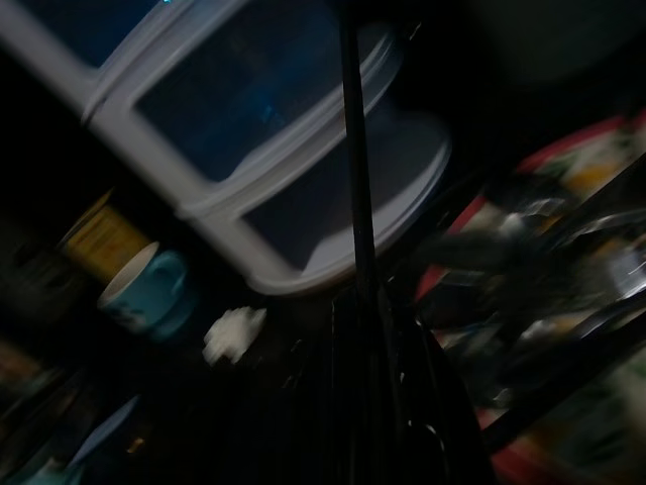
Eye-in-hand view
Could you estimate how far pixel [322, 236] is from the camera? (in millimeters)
Maybe 369 mm.
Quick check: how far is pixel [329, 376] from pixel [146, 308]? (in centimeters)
It's about 40.3 cm.
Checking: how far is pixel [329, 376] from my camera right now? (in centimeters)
About 7.7 cm.
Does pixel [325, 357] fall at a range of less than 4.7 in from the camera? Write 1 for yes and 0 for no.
1
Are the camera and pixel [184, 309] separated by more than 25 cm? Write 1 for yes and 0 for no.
1
